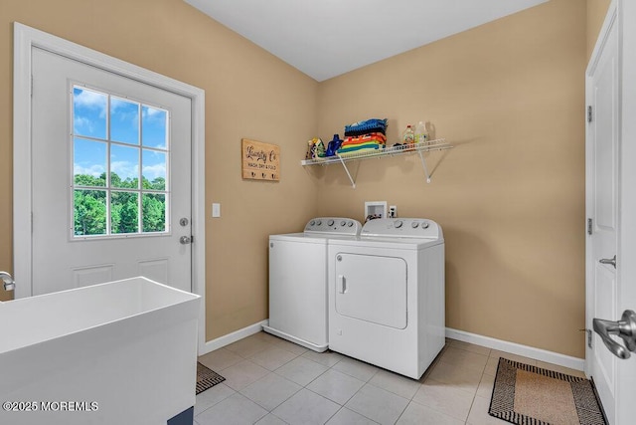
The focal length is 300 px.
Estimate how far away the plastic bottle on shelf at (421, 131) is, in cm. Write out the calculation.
Edges: (421, 121), (421, 145)
True span ≈ 20.9 cm
Span in the image = 145 − 121 = 24 px
Depth = focal length × true span / span in the image = 300 × 20.9 / 24 = 261.2 cm
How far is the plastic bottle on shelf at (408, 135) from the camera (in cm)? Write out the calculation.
Edges: (409, 124), (408, 150)
True span ≈ 22.6 cm
Span in the image = √((409 − 408)² + (150 − 124)²) = 26 px
Depth = focal length × true span / span in the image = 300 × 22.6 / 26 = 260.8 cm
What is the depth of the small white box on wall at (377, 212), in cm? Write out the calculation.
Edges: (364, 211), (387, 211)
True span ≈ 22.9 cm
Span in the image = 387 − 364 = 23 px
Depth = focal length × true span / span in the image = 300 × 22.9 / 23 = 298.7 cm
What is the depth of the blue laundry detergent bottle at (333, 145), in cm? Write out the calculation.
Edges: (339, 135), (326, 156)
True span ≈ 25.3 cm
Span in the image = √((339 − 326)² + (156 − 135)²) = 25 px
Depth = focal length × true span / span in the image = 300 × 25.3 / 25 = 303.6 cm
